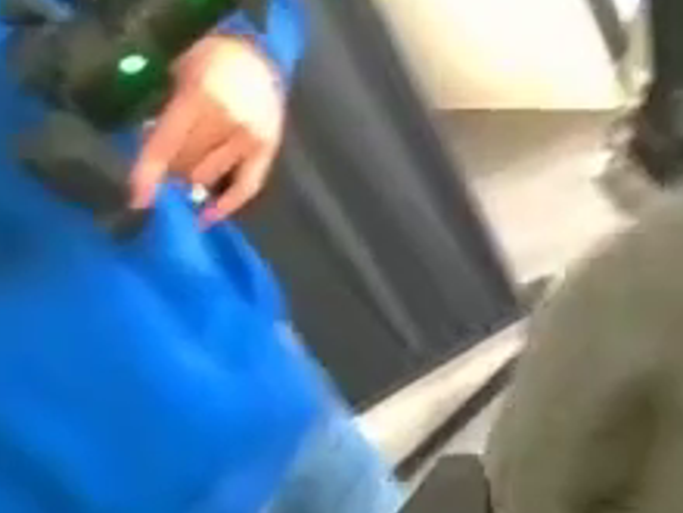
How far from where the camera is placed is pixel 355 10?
211.5 cm

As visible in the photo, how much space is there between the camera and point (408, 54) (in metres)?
2.175

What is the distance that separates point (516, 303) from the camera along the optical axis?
2479 millimetres

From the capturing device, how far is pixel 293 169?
7.161ft

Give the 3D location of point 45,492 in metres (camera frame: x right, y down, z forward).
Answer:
(-0.206, 0.166, 0.704)

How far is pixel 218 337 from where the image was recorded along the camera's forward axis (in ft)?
2.494

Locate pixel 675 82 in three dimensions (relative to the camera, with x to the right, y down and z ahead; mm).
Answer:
(234, -121, 693)

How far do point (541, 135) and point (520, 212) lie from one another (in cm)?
57.7

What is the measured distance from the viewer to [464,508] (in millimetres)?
87

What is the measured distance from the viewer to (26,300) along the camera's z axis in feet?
2.225

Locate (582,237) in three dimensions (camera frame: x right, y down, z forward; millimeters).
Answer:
(692, -51, 2830)

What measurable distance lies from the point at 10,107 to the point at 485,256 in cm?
183.9

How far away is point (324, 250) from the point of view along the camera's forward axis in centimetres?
226.8

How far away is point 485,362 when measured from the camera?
8.036ft
